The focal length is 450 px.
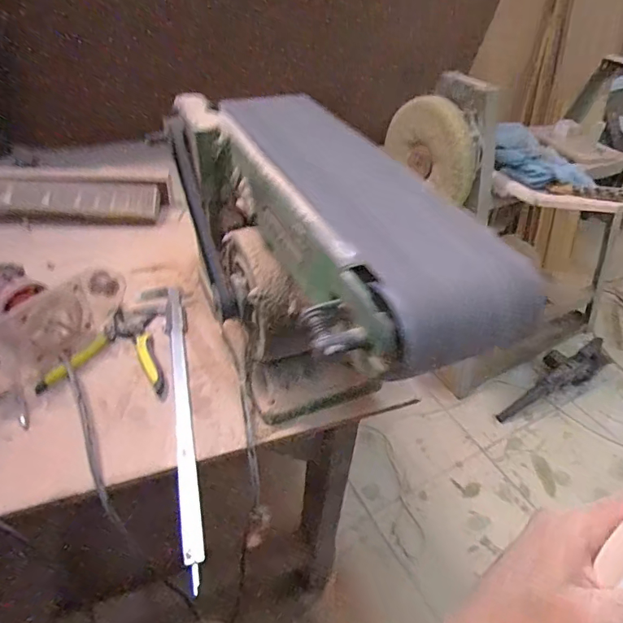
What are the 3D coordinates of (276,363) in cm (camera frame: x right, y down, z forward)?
(-3.8, 5.6, 48.5)

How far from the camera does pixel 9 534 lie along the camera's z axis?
425mm

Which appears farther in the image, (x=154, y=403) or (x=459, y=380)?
(x=459, y=380)

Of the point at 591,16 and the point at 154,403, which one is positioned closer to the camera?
the point at 154,403

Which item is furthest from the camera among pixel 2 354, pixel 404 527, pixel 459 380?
pixel 459 380

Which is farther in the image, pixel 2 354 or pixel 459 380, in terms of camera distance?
pixel 459 380

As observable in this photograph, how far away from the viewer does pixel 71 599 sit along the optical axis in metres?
0.511

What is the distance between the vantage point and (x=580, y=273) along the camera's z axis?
2.052m

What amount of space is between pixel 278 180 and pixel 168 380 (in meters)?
0.289

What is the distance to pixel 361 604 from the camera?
41.59 inches

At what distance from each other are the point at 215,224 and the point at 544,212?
1.720m

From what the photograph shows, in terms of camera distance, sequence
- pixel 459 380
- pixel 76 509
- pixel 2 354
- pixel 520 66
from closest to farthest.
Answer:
pixel 76 509
pixel 2 354
pixel 459 380
pixel 520 66

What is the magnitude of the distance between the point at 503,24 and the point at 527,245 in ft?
2.694

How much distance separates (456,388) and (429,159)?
745 mm

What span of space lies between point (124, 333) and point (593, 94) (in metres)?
1.606

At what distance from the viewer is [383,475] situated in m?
1.215

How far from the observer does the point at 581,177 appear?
1.152m

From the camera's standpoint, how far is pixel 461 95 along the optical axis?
1041 mm

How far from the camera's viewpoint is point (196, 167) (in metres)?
0.489

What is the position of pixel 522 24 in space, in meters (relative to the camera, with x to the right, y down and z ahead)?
(0.716, -0.973, 1.532)

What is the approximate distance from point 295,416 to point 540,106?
1679 millimetres

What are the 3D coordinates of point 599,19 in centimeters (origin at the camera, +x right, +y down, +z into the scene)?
(96.9, -98.3, 152.2)

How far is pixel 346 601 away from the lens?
106.6 cm
